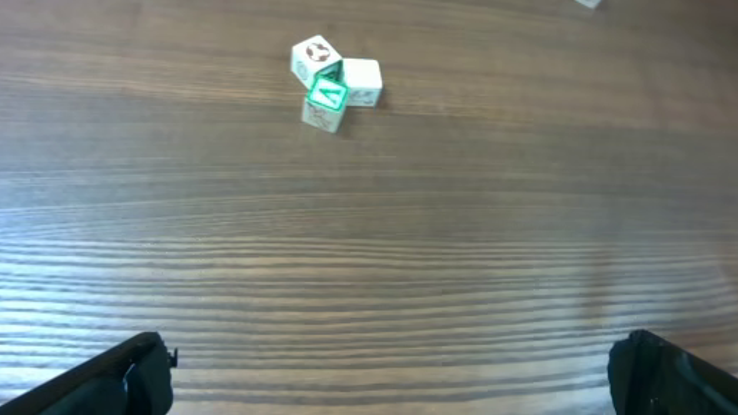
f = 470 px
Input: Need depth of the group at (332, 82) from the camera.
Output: about 0.377 m
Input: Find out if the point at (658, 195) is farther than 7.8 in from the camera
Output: yes
